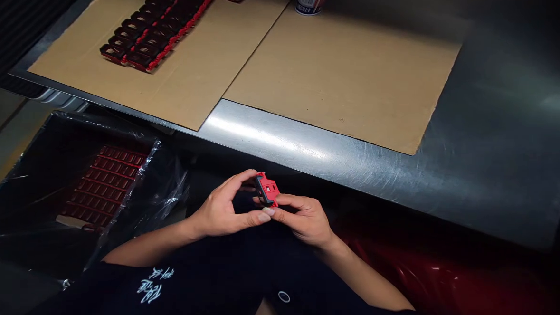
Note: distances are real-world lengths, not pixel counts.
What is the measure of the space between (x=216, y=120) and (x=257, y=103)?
100 mm

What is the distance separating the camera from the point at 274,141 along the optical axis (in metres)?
0.32

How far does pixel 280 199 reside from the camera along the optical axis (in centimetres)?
22.5

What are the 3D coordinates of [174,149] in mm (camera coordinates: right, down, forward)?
(-345, -37, 427)

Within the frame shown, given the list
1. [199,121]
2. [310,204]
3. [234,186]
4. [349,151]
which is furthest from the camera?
[349,151]

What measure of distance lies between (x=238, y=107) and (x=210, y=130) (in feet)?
0.29

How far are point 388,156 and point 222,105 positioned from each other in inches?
14.28

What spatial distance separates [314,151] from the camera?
0.33 meters

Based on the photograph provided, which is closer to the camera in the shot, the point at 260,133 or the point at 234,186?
the point at 234,186

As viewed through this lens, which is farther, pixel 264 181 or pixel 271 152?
pixel 271 152

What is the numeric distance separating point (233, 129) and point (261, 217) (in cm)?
21.9

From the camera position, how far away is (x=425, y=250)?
790mm

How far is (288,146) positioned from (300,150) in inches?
1.05

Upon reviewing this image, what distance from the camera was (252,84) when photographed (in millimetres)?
319

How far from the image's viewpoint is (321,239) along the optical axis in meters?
0.23

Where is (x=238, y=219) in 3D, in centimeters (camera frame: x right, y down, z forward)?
(-5.2, 10.4, 18.4)

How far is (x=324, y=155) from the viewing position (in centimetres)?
33.5

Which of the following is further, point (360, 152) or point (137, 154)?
point (137, 154)

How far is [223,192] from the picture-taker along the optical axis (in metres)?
0.20

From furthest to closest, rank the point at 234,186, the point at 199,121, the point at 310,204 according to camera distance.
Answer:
the point at 199,121 → the point at 310,204 → the point at 234,186

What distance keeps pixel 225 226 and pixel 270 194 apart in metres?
0.08

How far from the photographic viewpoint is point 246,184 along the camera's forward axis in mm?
280

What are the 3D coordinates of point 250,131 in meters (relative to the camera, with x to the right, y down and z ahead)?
(-0.061, -0.072, 0.307)
